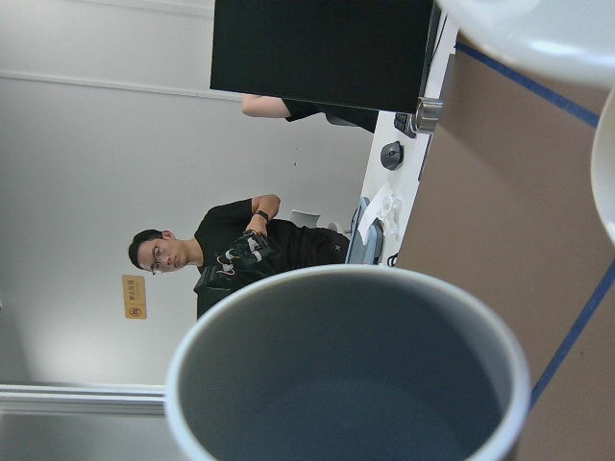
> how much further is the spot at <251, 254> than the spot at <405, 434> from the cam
Looks like 160.1 cm.
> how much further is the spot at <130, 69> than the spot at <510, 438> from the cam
Looks like 223.9 cm.
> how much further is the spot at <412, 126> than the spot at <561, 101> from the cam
Looks like 34.0 cm.
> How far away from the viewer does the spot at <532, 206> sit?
Roughly 44.3 cm.
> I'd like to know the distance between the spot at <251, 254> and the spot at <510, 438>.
Roughly 167.2 cm in a straight line.
